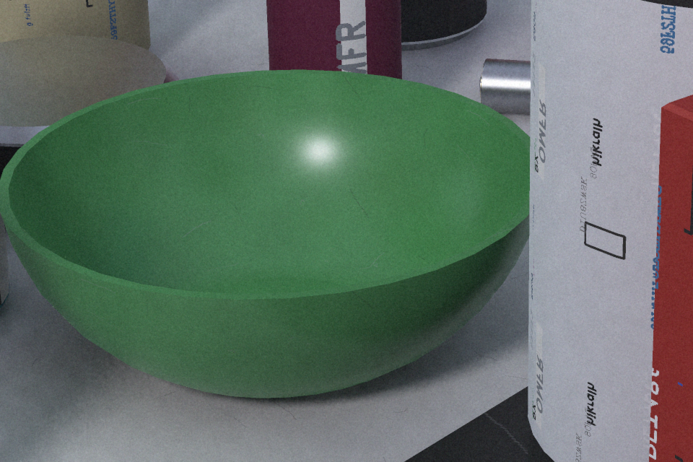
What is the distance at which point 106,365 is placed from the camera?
2.124 feet

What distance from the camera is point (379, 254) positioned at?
2.249 ft

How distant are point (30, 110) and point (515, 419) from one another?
200 mm

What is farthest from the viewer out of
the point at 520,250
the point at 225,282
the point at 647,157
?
the point at 225,282

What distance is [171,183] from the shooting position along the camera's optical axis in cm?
69.5

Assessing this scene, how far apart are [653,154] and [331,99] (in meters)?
0.246

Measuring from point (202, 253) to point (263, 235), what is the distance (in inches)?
0.78

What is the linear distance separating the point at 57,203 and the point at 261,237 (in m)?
0.066

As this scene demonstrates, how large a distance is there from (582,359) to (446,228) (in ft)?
0.597

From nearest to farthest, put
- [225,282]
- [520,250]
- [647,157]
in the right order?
[647,157] < [520,250] < [225,282]

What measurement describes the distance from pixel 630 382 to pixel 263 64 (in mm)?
379

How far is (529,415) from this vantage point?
533 mm

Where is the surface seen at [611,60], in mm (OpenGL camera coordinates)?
(53, 34, -463)

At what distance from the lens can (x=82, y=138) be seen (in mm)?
677

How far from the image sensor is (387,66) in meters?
0.766

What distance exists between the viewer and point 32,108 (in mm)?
724

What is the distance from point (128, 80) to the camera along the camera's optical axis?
2.438 ft

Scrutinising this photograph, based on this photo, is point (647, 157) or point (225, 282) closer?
point (647, 157)

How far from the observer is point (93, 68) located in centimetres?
75.3

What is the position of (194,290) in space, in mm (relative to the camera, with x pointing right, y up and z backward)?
(-44, -17, -677)

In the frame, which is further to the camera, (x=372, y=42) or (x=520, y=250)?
(x=372, y=42)

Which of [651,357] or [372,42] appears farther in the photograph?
[372,42]

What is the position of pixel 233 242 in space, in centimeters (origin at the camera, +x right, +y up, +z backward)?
(-3.4, -0.3, -69.4)
